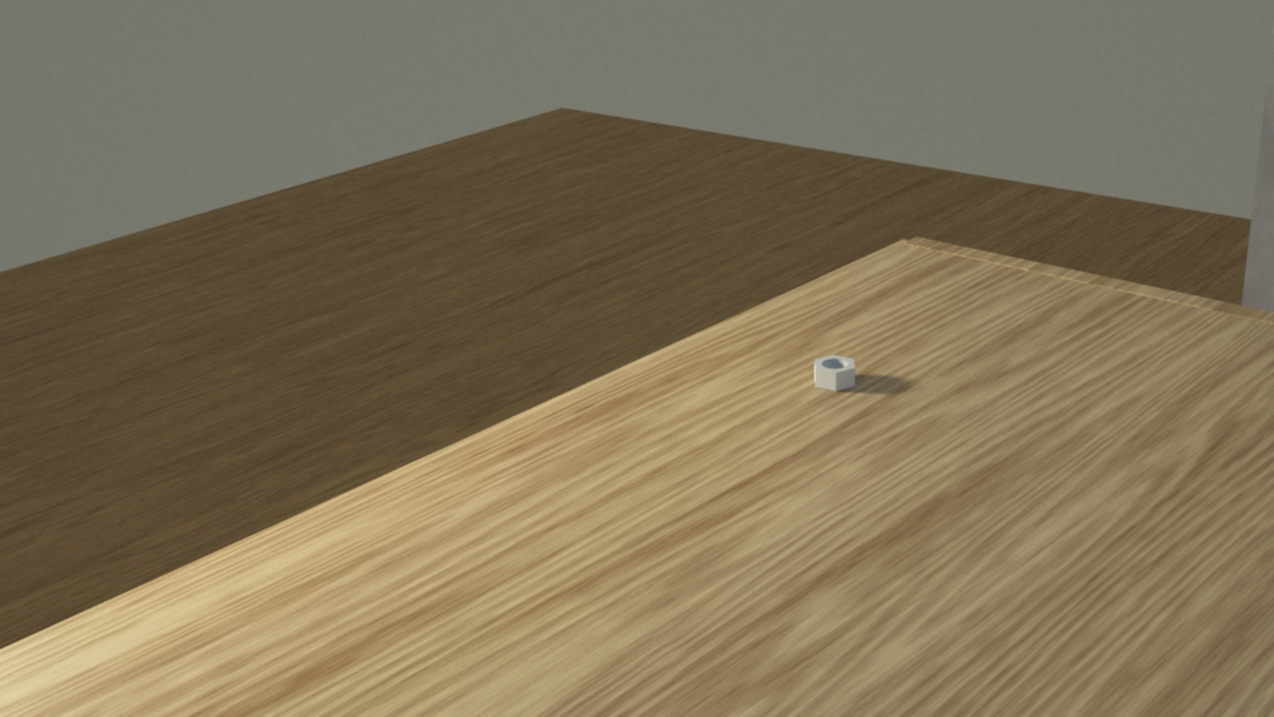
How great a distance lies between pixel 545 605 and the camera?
0.369 metres

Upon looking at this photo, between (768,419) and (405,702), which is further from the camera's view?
(768,419)

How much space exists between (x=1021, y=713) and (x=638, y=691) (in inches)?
3.31

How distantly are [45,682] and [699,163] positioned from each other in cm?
539.9

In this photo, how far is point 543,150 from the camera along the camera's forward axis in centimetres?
597.2

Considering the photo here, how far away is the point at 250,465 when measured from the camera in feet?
11.274

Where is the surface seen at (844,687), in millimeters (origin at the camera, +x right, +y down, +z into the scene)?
(47, 74, 331)

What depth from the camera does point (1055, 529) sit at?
390 millimetres

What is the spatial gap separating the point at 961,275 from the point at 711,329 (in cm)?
10.9

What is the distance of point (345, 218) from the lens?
5233 mm

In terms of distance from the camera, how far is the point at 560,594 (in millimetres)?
373

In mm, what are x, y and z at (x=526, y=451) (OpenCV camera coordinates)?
(-34, 28, 450)

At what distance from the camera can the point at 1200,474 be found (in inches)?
16.30

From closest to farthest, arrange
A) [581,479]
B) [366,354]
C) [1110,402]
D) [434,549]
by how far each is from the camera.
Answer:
1. [434,549]
2. [581,479]
3. [1110,402]
4. [366,354]

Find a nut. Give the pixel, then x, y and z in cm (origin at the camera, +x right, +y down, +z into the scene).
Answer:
(834, 373), at (6.4, 0.5, 47.6)

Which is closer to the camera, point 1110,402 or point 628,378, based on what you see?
point 1110,402

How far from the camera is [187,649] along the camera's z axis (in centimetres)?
35.9

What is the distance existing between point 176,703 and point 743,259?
430.3 centimetres
